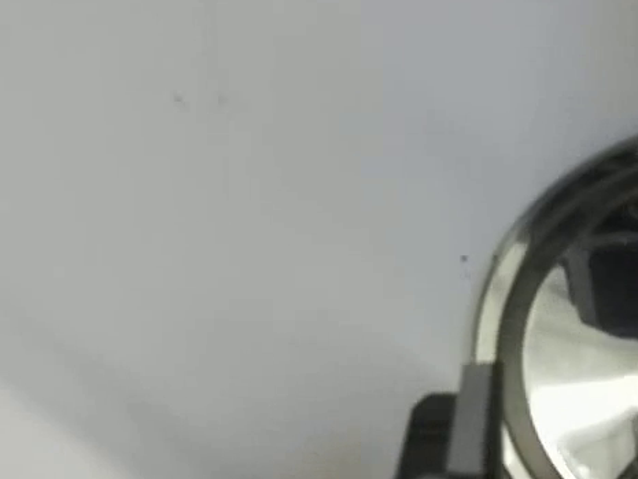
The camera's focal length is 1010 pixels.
What distance is the spot at 313,283 from the camera at in centimeters? A rough figure will do.
Answer: 21
Measure the straight-line distance from the spot at 346,39 to the spot at 313,283. Give it in centimeters. A rough figure will do.
Answer: 5
Estimate how far the spot at 624,142 lies from the spot at 475,205 in the physical scene. Give it in centimeters. A rough figure will do.
Answer: 3
how far apart the spot at 364,103 and the spot at 506,398
Give it in centimeters. A rough figure will do.
Answer: 6
